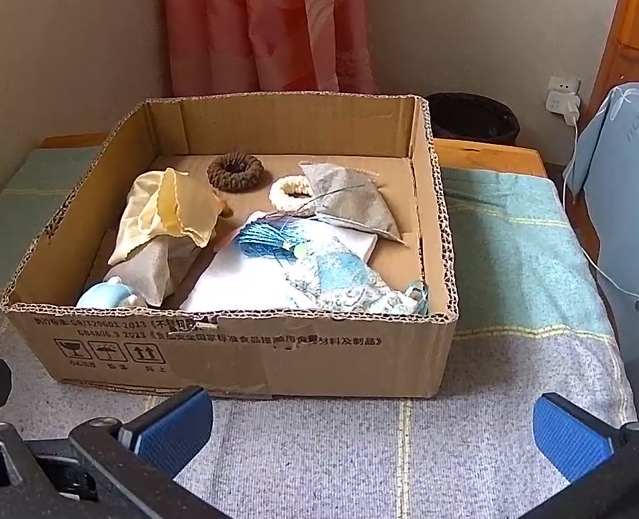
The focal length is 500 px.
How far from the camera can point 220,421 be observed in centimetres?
28.3

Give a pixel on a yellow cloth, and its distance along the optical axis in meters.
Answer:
(170, 214), 0.305 meters

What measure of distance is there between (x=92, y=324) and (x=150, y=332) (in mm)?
33

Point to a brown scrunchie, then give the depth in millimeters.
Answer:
(235, 171), 430 millimeters

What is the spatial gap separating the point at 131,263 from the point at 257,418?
12.9cm

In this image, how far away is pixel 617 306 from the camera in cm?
82.7

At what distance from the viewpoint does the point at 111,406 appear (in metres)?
0.29

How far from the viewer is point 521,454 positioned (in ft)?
0.84

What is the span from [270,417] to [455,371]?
0.385ft

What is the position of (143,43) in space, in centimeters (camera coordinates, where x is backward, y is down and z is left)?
(-75.3, -36.4, 30.5)

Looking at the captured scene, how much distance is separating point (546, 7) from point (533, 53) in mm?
136

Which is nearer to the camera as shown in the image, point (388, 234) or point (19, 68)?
point (388, 234)

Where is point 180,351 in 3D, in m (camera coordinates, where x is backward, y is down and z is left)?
(-0.259, 0.049, 0.076)

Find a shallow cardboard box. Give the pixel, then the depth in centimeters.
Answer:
[230,348], 25.3 centimeters

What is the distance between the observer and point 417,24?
1118 millimetres

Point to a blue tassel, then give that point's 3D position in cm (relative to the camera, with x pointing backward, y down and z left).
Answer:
(270, 237), at (-33.2, -1.5, 3.2)

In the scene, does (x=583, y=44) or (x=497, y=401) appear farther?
(x=583, y=44)

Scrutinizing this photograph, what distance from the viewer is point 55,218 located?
30.7 centimetres

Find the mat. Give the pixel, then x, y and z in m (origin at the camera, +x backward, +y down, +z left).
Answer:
(324, 455), at (-0.267, 0.110, -0.001)

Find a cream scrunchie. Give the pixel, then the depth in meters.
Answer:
(290, 190), 0.403 meters

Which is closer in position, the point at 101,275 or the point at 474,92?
the point at 101,275

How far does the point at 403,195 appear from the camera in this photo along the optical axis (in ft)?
1.33

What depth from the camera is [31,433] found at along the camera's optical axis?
0.900 ft
